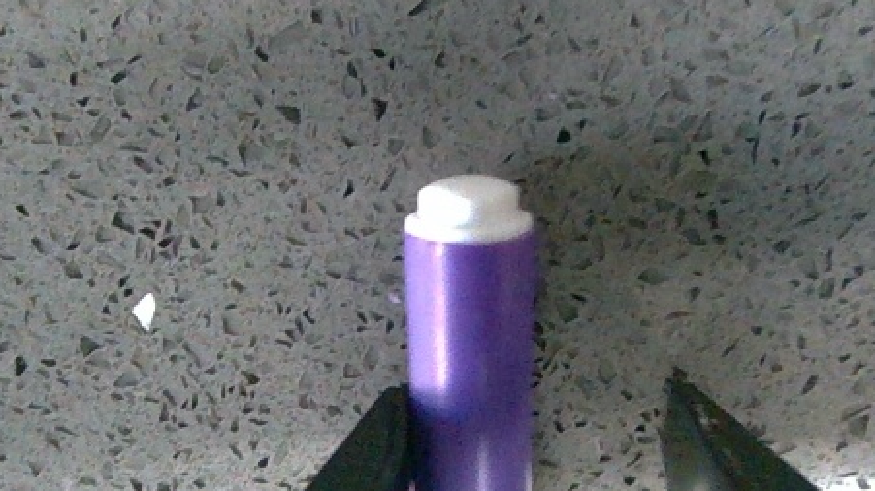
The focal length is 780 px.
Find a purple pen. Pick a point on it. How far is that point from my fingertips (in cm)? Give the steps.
Where the fingertips would meet: pixel (523, 415), depth ≈ 10.2 cm
Purple pen: pixel (470, 245), depth ≈ 8.6 cm
Forward = object depth - fingertip depth = 8.6 - 10.2 = -1.6 cm
Right of the fingertips ≈ -0.7 cm
Down from the fingertips ≈ -2.2 cm
Total distance = √(forward² + right² + down²) = √((-1.6)² + (-0.7)² + (-2.2)²) = 2.8 cm
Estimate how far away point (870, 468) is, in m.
0.105
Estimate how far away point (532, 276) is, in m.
0.092
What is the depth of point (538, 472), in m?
0.107
